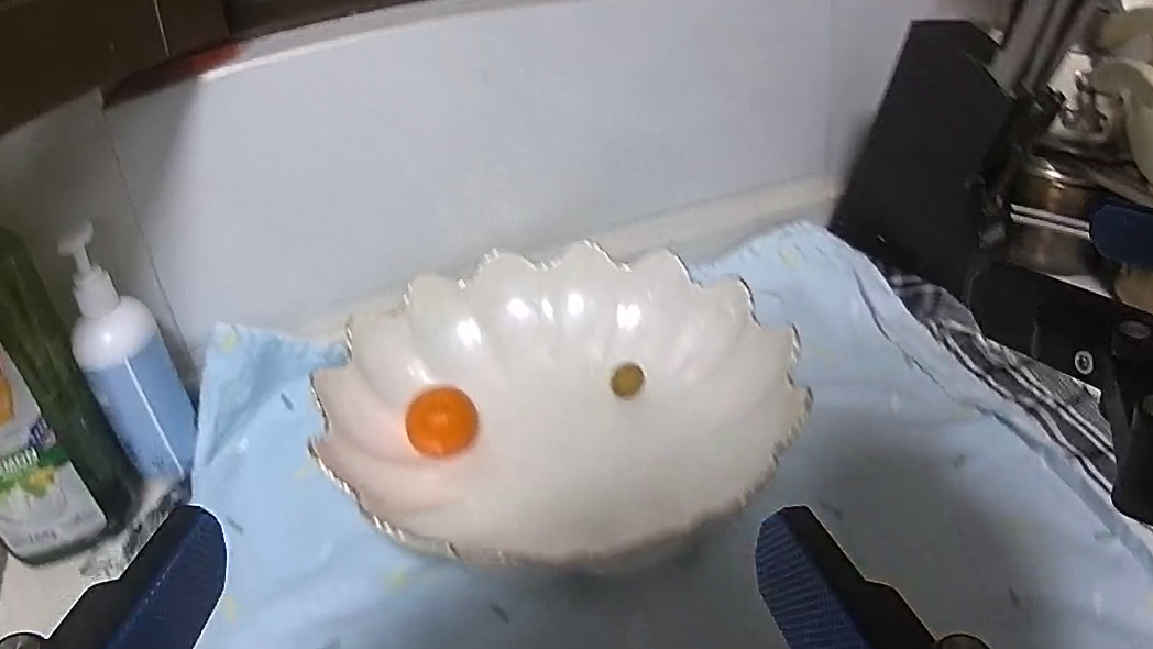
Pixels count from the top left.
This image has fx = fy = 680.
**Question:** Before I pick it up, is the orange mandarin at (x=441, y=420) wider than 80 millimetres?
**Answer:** No.

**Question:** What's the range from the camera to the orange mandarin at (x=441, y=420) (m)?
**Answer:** 0.40 metres, roughly.

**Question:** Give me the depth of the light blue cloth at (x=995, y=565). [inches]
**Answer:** I'd say 11 inches.

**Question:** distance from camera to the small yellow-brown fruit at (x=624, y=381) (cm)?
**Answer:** Depth: 43 centimetres.

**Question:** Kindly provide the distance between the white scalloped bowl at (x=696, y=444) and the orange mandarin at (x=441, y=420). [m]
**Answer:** Roughly 0.15 metres in a straight line.

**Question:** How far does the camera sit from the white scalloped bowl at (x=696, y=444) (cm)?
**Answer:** That's 39 centimetres.

